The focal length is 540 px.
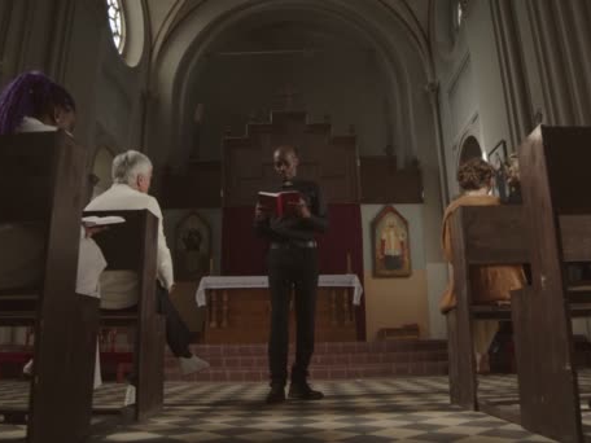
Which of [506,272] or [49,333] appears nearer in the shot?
[49,333]

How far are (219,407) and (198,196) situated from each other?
9.69m

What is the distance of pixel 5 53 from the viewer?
7.26 meters

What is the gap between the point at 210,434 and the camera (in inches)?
87.3

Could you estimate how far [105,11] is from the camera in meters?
9.72

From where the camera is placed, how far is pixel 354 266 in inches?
471

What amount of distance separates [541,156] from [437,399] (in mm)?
2052

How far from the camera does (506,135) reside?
837 cm

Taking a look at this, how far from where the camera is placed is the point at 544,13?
23.9 ft

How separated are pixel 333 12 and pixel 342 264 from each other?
23.1 ft

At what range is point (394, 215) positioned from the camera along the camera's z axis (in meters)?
12.4

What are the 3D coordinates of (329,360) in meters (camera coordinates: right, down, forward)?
(0.46, 1.86, 7.29)

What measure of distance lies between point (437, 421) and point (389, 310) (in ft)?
31.6

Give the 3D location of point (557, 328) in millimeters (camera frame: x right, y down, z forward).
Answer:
(948, 386, 1972)

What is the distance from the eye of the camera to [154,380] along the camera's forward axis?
2.97 meters

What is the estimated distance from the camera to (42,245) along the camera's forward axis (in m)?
1.92

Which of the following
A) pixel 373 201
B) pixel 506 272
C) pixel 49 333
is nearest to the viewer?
pixel 49 333

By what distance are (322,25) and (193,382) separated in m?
12.0

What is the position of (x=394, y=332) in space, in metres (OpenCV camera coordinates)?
(2.11, 2.36, 11.60)

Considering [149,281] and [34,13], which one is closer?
[149,281]

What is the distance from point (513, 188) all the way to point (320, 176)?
8373mm

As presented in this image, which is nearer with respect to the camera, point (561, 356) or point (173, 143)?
point (561, 356)

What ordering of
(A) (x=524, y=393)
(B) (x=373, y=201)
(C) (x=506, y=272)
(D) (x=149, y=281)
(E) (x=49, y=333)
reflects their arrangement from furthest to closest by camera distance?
(B) (x=373, y=201) > (C) (x=506, y=272) > (D) (x=149, y=281) > (A) (x=524, y=393) > (E) (x=49, y=333)
